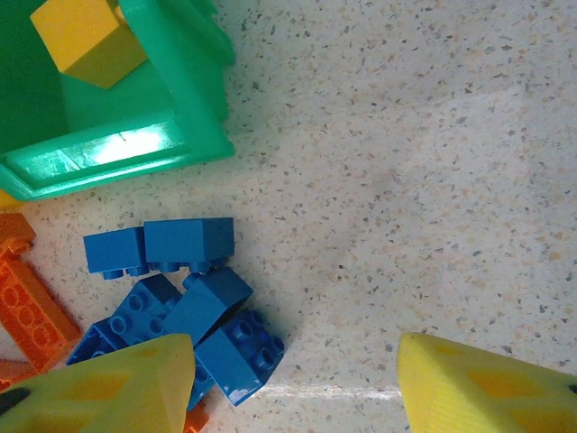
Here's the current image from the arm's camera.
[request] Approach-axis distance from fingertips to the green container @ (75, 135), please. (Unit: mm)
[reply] 86
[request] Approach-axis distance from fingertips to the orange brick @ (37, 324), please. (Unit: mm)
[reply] 92
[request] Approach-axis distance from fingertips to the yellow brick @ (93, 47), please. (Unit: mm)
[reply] 113
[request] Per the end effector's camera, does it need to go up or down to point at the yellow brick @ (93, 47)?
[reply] up
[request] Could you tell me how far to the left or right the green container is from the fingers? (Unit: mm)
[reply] left by 96
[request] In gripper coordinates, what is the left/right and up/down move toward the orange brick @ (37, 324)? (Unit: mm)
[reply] left by 154, down by 77
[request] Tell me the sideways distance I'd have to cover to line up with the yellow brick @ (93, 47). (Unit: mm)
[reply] left by 93
